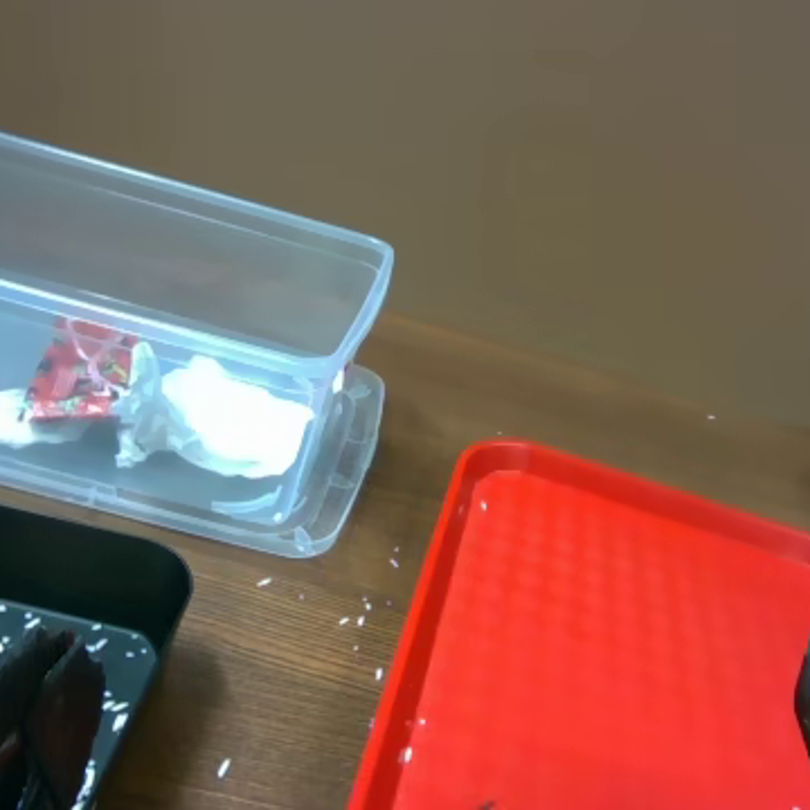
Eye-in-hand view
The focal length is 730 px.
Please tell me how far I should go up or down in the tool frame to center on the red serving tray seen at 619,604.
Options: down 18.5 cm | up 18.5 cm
down 18.5 cm

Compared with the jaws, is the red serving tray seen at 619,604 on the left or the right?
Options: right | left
right

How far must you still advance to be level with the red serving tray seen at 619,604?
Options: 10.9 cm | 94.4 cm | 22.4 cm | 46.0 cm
22.4 cm

